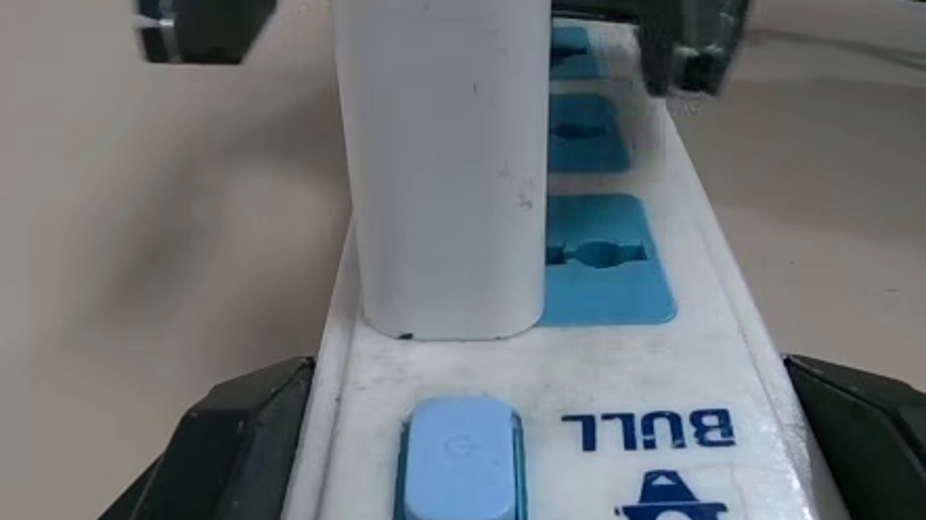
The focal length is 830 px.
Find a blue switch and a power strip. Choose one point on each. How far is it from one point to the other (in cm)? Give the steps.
Blue switch: pixel (459, 477), depth ≈ 7.7 cm
Power strip: pixel (633, 441), depth ≈ 8.4 cm
Difference in the image plane ≈ 1.8 cm
Depth difference = 8.4 − 7.7 = 0.7 cm
Straight-line distance = √(difference in the image plane² + depth difference²) = √(1.8² + 0.7²) = 1.9 cm
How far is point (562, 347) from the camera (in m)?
0.095
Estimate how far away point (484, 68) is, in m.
0.080
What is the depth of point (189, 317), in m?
0.154
